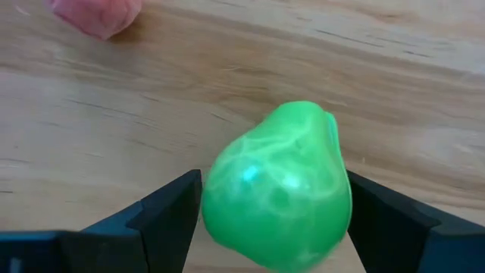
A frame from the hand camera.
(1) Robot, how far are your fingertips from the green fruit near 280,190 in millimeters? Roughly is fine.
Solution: 39
